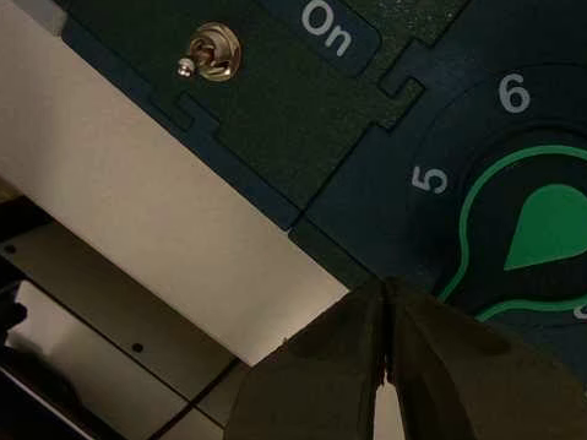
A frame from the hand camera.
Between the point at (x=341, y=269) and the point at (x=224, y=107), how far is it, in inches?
2.4 in or so.
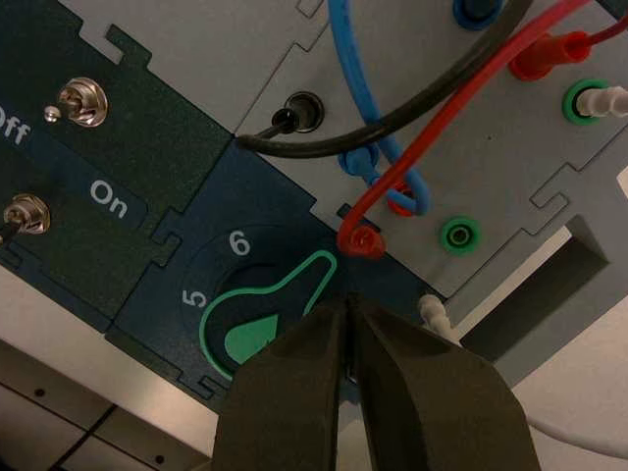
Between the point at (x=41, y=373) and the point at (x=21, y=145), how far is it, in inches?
15.4 in or so.
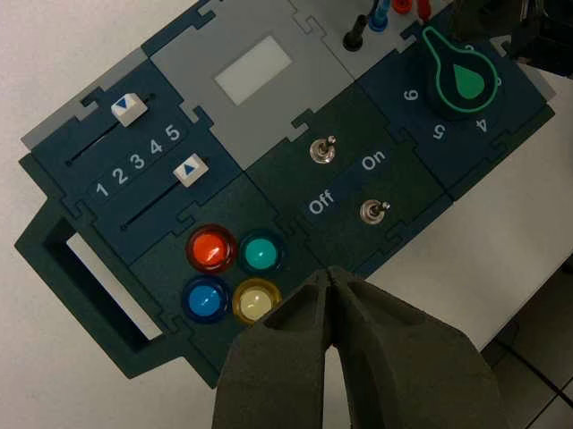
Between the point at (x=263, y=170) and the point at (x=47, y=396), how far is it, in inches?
11.4 in or so.
